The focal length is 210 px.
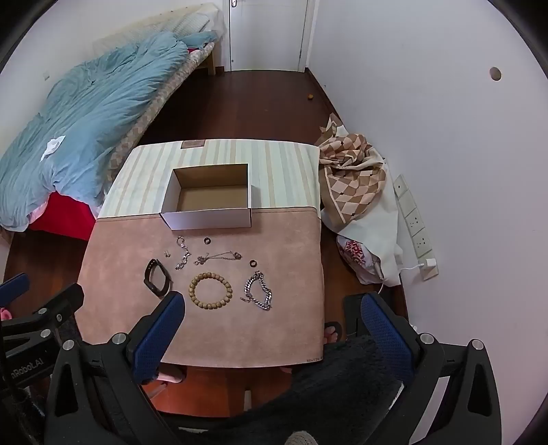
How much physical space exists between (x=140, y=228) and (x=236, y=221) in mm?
235

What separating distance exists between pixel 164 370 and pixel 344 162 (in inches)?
42.47

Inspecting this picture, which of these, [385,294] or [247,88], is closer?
[385,294]

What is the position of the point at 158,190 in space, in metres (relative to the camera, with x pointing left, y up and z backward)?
(0.290, 0.107, -0.475)

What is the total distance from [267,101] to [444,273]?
1.694 metres

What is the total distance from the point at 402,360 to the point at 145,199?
22.20 inches

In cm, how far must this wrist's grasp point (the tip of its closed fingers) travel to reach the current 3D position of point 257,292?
26.1

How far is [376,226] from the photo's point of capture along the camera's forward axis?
76.7 cm

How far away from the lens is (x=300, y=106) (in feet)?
4.901

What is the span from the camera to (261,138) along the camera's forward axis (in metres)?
1.258

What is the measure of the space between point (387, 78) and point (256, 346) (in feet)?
3.743

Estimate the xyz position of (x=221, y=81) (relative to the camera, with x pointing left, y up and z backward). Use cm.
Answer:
(52.3, 154.5, -171.2)

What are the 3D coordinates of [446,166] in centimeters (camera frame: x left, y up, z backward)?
(-56.6, 21.4, -48.8)

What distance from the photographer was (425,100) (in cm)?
50.5

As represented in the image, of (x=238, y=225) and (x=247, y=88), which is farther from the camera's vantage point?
(x=247, y=88)

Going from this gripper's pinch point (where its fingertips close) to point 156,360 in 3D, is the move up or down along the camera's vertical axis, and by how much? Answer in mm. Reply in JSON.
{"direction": "down", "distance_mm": 20}

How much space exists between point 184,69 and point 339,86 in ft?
3.595

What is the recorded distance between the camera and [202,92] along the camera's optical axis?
1586 mm

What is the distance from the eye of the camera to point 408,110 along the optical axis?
0.620 metres

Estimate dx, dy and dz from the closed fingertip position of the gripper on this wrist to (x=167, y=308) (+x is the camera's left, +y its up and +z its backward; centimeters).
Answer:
(5.2, 0.0, 4.1)

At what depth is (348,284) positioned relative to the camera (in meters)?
0.834

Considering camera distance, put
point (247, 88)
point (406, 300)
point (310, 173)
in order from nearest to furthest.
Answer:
point (310, 173), point (406, 300), point (247, 88)

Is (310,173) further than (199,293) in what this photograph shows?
Yes

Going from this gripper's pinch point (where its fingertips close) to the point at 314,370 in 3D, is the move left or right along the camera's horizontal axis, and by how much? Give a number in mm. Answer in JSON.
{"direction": "right", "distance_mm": 67}

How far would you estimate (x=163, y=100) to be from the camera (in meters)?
0.786

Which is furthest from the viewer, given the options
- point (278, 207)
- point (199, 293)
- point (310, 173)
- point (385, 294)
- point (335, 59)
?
point (335, 59)

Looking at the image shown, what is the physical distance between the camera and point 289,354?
32.6 centimetres
